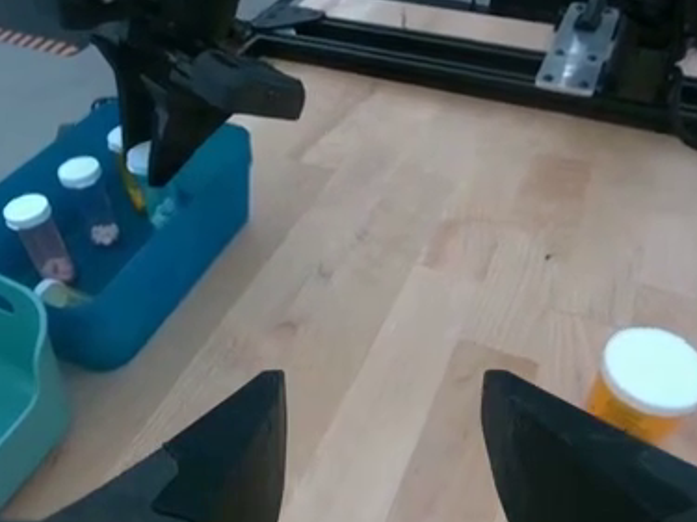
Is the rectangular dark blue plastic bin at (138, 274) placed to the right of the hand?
No

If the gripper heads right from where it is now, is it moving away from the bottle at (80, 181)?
Yes

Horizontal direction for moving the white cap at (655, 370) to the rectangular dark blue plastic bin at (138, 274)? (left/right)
left

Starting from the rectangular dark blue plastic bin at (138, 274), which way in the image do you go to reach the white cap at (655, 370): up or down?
down

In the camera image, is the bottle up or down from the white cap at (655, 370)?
up

